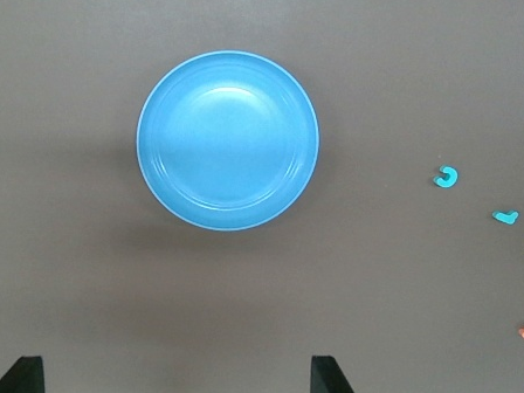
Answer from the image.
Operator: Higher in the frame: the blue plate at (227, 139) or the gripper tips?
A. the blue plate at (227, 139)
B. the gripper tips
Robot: A
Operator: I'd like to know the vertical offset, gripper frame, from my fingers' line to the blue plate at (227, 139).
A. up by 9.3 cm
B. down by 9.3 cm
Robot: A
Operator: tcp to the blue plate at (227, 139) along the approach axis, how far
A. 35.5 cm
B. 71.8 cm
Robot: A
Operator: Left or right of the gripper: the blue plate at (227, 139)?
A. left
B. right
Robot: B
